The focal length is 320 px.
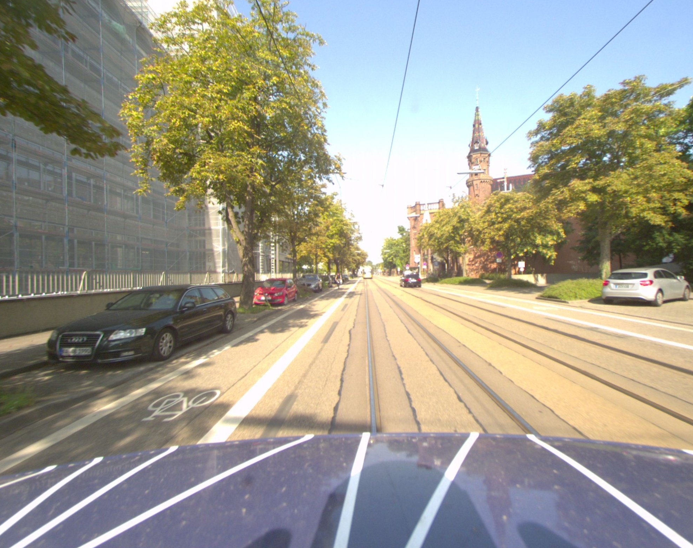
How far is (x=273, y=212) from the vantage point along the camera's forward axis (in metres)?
14.9

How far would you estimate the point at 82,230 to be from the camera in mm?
21310

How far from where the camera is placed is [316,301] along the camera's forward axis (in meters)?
19.6

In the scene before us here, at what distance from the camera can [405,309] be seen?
13.9 m

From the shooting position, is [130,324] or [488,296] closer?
[130,324]

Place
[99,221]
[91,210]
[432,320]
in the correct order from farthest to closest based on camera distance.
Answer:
[99,221] > [91,210] > [432,320]

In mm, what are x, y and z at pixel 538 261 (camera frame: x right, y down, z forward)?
(27795, -1803, 44373)

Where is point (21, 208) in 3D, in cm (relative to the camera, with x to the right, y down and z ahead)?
(-1689, -341, 1793)

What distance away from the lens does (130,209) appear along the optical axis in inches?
919

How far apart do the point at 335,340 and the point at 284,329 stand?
2.57m

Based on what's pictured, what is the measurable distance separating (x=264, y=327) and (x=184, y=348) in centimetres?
377

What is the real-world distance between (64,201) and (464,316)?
21536 mm

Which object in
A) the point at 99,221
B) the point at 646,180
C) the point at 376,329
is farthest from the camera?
the point at 99,221

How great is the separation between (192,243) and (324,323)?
79.1ft

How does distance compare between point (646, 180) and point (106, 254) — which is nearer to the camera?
point (646, 180)

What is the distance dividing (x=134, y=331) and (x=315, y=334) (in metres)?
4.15

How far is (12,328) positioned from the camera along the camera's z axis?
8.60m

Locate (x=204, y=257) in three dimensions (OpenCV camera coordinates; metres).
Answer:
(-12.84, -1.55, 30.17)

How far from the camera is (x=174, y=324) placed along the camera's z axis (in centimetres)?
691

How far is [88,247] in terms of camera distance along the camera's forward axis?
65.3ft

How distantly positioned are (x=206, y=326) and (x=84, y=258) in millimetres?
16536

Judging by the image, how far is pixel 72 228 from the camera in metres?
19.0

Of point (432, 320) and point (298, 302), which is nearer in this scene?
point (432, 320)
